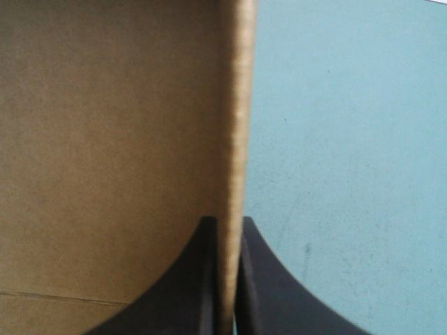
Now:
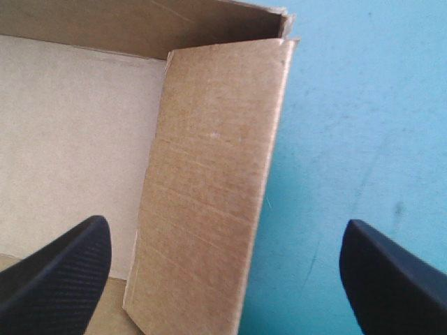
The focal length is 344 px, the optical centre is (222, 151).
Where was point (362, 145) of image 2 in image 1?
[282, 201]
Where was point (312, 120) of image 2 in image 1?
[250, 181]
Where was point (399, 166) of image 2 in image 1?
[306, 217]
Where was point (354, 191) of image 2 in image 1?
[277, 233]
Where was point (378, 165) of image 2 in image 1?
[293, 215]
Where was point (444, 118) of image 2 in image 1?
[333, 187]
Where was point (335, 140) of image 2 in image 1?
[265, 196]
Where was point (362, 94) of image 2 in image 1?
[282, 167]
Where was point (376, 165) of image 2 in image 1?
[291, 216]
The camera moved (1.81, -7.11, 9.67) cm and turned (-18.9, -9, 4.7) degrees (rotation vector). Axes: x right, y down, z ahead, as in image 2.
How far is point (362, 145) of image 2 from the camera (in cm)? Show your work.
Match in image 1: (282, 201)
Lens distortion: small
Without the rotation = (282, 201) rotated by (18.9, 9, -4.7) degrees = (340, 78)
Shift in y = 78 - 145 = -67 px
Pixels from centre = 78 - 151 = -73 px
Depth = (focal length * move down - pixels from centre * move ahead) / shift = (344 * (-7.11) - (-73) * 9.67) / (-67) = (-2445.84 - (-705.91)) / (-67) = -1739.93 / (-67) = 26.0 cm
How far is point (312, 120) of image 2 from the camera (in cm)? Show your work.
Match in image 1: (250, 181)
Lens distortion: small
Without the rotation = (250, 181) rotated by (18.9, 9, -4.7) degrees = (305, 60)
Shift in y = 60 - 120 = -60 px
Pixels from centre = 60 - 151 = -91 px
Depth = (focal length * move down - pixels from centre * move ahead) / shift = (344 * (-7.11) - (-91) * 9.67) / (-60) = (-2445.84 - (-879.97)) / (-60) = -1565.87 / (-60) = 26.1 cm
